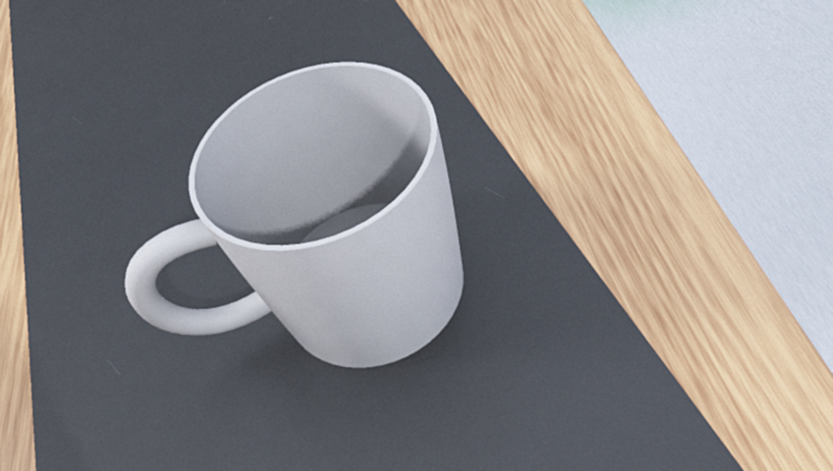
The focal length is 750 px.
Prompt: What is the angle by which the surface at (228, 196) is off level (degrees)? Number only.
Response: 88

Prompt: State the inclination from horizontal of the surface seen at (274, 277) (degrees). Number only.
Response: 88

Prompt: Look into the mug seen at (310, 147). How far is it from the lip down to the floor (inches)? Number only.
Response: 2.9

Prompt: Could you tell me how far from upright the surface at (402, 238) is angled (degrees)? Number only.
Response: 2

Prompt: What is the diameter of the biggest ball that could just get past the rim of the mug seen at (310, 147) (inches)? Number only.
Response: 3.2

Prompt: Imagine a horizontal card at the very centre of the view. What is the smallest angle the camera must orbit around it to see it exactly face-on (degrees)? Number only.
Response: 40

